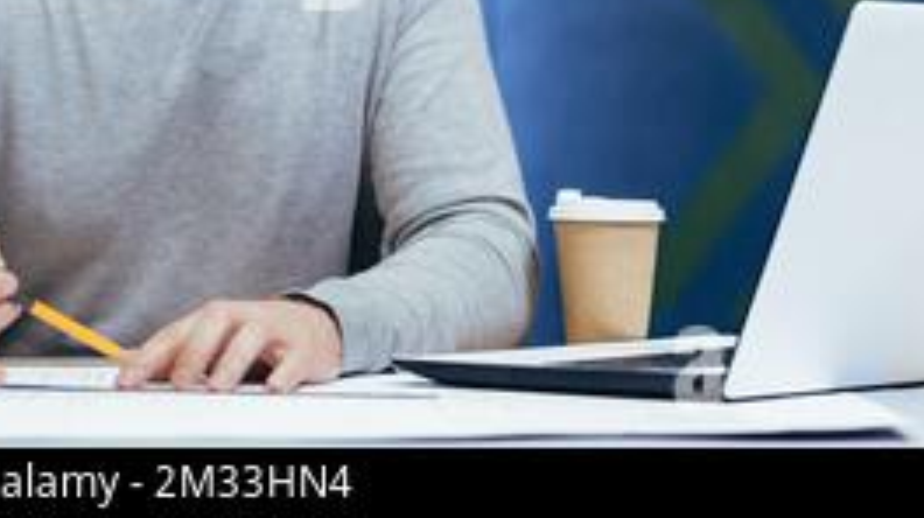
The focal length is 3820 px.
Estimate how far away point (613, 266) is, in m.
2.31
